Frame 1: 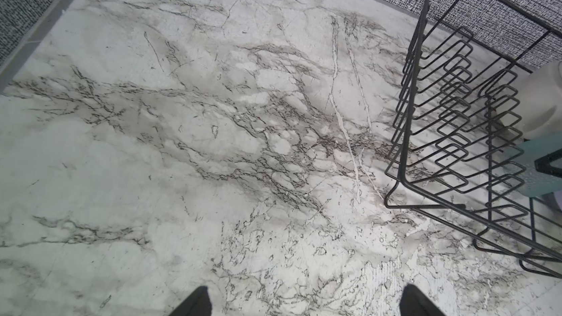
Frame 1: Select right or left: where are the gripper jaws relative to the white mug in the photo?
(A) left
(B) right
(A)
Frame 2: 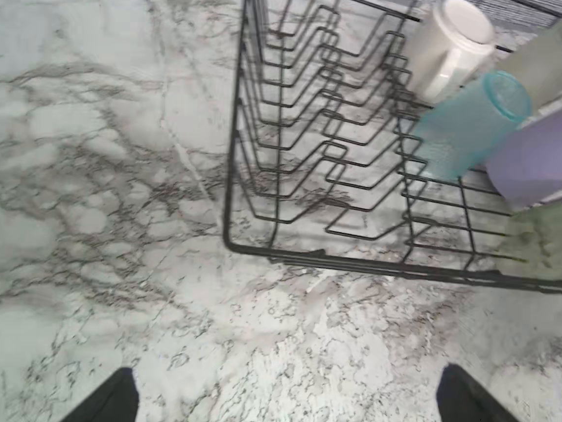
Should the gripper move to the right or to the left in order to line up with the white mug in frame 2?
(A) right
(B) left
(A)
